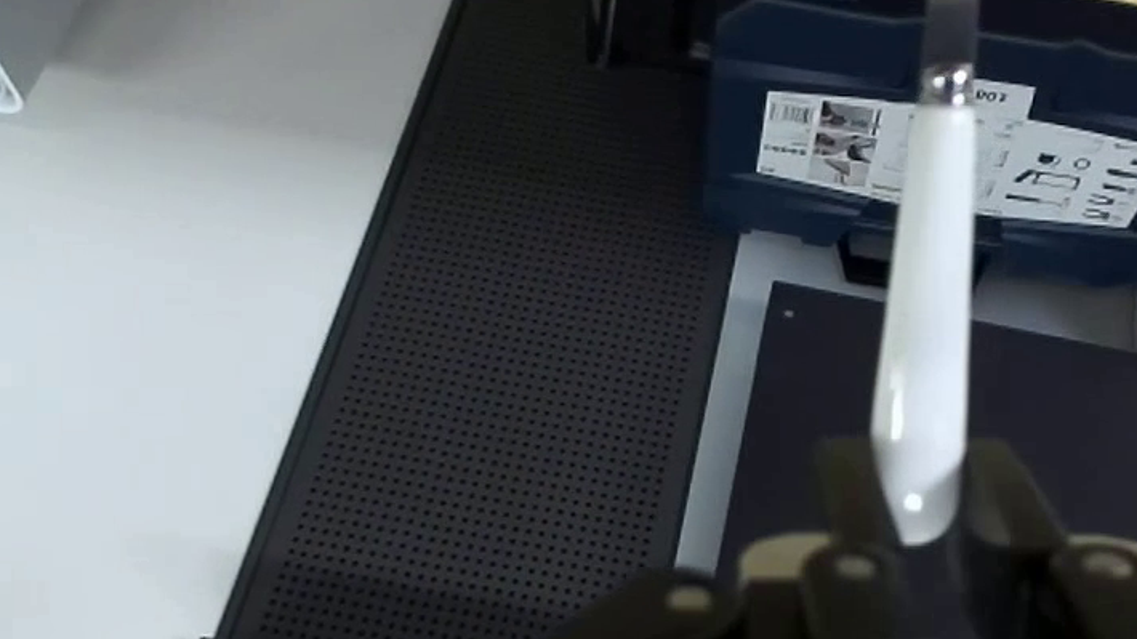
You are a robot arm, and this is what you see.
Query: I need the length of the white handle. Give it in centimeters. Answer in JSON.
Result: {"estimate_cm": 5.9}
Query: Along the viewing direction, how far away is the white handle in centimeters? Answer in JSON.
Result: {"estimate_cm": 15.7}
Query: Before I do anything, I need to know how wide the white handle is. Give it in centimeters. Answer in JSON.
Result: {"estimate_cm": 1.1}
